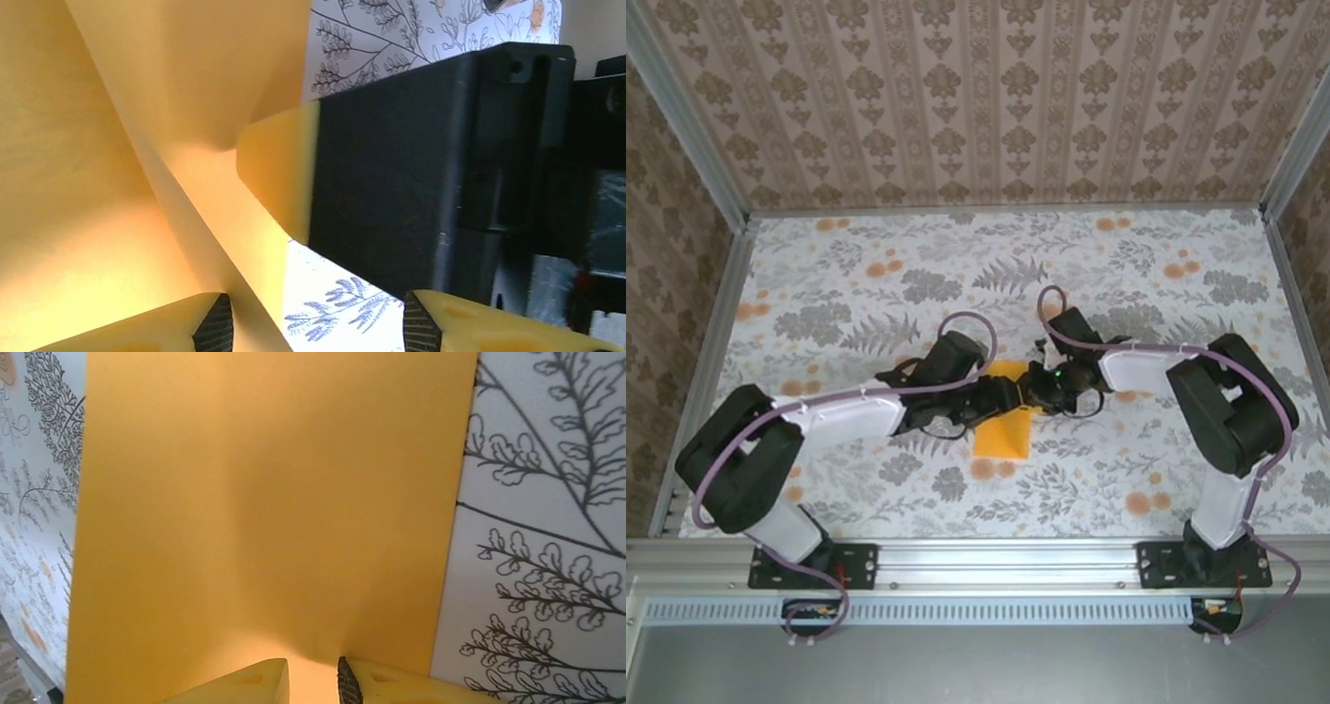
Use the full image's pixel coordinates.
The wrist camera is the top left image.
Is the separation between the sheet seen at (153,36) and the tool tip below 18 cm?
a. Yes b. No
a
